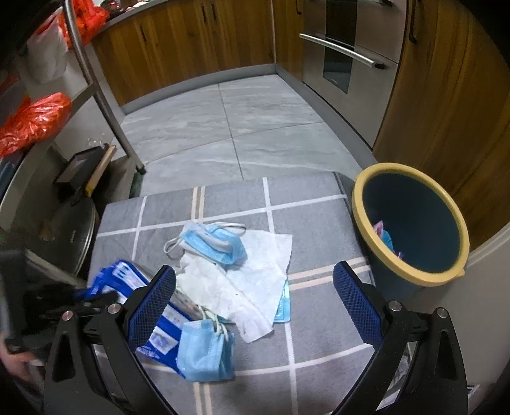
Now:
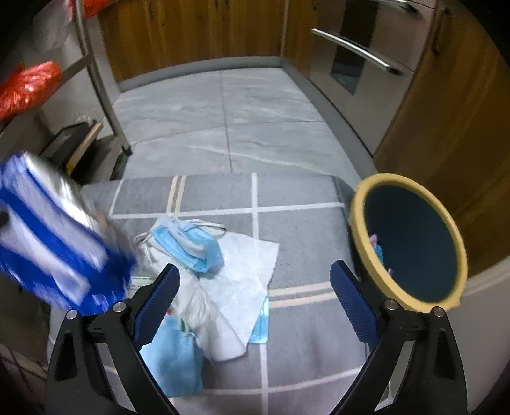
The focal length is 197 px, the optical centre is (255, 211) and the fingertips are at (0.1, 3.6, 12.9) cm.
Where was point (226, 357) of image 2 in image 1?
[255, 337]
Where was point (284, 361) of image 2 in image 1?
[308, 338]
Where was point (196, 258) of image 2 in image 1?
[223, 253]
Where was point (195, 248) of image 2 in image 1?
[222, 244]
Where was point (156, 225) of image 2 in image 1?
[184, 230]
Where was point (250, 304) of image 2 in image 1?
[273, 288]
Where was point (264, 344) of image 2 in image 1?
[287, 322]
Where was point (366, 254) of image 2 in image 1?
[367, 235]
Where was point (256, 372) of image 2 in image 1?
[283, 349]
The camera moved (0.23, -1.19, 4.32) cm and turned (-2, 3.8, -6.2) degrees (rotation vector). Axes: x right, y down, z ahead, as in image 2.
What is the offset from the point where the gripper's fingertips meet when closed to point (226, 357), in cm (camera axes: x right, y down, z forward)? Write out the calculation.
In image 1: (255, 337)
Lens distortion: too large to triangulate
Depth by eye ≈ 17.6 cm
Right of the camera ≈ -3.3 cm
Down from the camera ≈ 16.5 cm
From the fingertips = (right, down, depth) - fingertips = (-3.3, 16.5, 17.6) - (0.1, 3.6, 12.9) = (-3.4, 12.9, 4.7) cm
Between the fingers? no
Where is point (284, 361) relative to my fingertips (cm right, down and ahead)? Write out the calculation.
In image 1: (308, 338)
Lens distortion: too large to triangulate
Depth by eye ≈ 17.9 cm
Right of the camera ≈ 3.5 cm
Down from the camera ≈ 17.6 cm
From the fingertips = (right, down, depth) - fingertips = (3.5, 17.6, 17.9) - (0.1, 3.6, 12.9) = (3.4, 14.0, 5.0) cm
Between the fingers? no
